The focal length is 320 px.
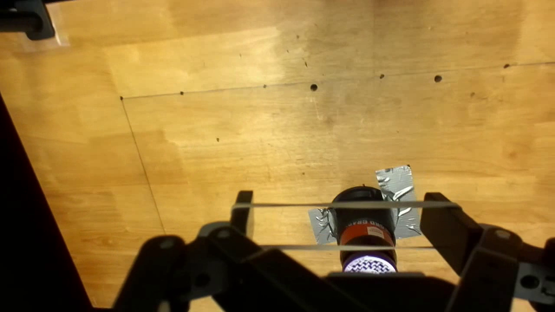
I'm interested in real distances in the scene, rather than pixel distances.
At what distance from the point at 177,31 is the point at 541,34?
0.449 meters

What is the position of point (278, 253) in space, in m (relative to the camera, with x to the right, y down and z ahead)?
(0.000, 0.029, 0.096)

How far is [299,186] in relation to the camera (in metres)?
0.508

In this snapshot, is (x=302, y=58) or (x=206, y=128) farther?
(x=206, y=128)

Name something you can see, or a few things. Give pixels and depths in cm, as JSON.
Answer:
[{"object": "pale elastic rubber", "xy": [299, 205], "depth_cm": 52.1}]

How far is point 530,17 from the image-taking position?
0.362 m

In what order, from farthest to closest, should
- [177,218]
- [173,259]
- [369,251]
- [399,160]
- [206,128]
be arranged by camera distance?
[177,218], [206,128], [399,160], [369,251], [173,259]

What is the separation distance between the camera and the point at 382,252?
0.370 meters

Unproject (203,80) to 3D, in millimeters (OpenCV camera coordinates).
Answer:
(-110, -113, 464)

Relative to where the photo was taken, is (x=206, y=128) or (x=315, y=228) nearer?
(x=206, y=128)

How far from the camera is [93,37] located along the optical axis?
46.8 centimetres

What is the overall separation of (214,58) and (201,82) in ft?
0.140

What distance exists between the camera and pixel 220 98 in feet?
1.543

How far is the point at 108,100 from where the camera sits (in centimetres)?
50.7

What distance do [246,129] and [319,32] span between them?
0.172 meters

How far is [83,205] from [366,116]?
1.781ft

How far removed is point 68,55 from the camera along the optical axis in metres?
0.488

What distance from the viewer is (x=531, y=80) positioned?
387mm
